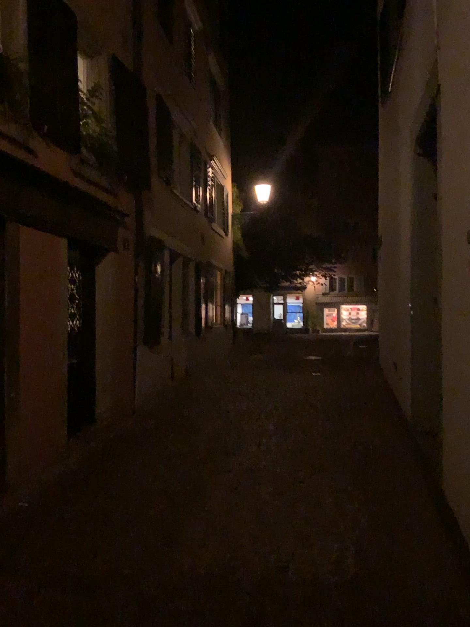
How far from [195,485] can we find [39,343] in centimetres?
179

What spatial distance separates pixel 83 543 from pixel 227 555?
933 millimetres

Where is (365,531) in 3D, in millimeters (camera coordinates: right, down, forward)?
(848, 1458, 3393)

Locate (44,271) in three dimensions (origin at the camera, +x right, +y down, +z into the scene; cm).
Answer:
(-165, -30, 454)

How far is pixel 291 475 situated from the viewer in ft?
14.6

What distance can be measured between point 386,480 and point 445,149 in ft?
8.46

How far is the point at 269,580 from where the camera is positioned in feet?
9.44

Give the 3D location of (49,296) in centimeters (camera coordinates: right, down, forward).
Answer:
(-164, -9, 463)

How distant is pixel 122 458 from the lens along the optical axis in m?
4.96

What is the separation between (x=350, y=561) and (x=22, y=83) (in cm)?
395

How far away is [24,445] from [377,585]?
9.43 feet

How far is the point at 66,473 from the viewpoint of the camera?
14.8ft

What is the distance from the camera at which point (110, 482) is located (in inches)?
171

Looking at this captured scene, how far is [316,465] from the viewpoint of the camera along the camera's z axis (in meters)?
4.67

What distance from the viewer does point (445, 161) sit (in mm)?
3432

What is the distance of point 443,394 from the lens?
351cm

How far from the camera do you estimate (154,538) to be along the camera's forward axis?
3.40 m
